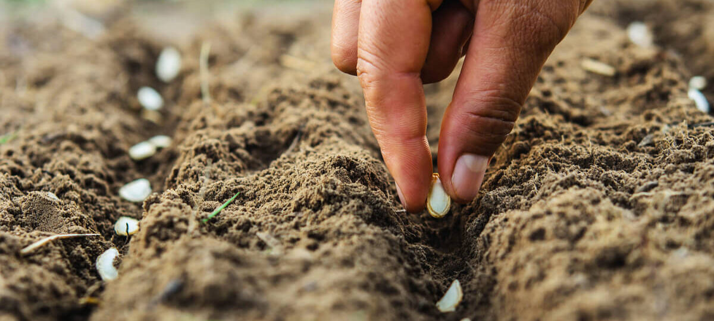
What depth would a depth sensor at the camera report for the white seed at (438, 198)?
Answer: 8.2 inches
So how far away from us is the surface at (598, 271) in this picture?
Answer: 6.1 inches
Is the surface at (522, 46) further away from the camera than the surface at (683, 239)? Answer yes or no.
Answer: yes
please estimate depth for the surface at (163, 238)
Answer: 6.9 inches
